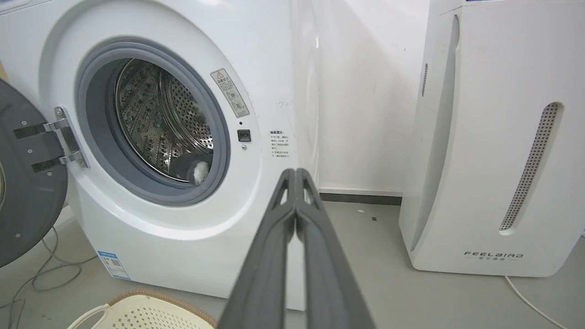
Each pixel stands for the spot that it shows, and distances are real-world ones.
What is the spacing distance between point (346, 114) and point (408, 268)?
55.7cm

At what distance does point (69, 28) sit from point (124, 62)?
10.5cm

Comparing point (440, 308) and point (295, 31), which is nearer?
point (295, 31)

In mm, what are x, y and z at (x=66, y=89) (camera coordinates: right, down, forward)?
(-453, -150, 432)

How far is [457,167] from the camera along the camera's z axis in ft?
1.583

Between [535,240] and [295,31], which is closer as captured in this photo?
[295,31]

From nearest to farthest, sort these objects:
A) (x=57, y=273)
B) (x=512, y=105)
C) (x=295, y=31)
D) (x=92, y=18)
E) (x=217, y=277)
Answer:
1. (x=295, y=31)
2. (x=92, y=18)
3. (x=512, y=105)
4. (x=217, y=277)
5. (x=57, y=273)

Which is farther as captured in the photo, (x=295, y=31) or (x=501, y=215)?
(x=501, y=215)

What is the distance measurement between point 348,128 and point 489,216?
501 millimetres

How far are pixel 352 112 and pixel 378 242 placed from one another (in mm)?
479

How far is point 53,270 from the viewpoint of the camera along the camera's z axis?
74.7cm

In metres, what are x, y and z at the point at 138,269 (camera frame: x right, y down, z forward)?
(-0.432, 0.301, 0.624)

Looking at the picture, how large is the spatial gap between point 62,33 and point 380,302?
3.007 ft

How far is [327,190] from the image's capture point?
1008 millimetres

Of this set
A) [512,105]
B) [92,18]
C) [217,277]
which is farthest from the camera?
[217,277]

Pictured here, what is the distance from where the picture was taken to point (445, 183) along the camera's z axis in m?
0.506

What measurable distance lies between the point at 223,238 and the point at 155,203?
184 millimetres

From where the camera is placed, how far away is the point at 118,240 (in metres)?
0.579

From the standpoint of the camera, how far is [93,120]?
46.9 centimetres

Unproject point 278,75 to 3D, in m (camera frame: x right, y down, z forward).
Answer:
(-0.018, -0.128, 0.323)

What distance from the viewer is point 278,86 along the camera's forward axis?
0.329 metres

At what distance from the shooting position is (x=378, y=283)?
64.5cm

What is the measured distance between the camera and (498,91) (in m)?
0.403
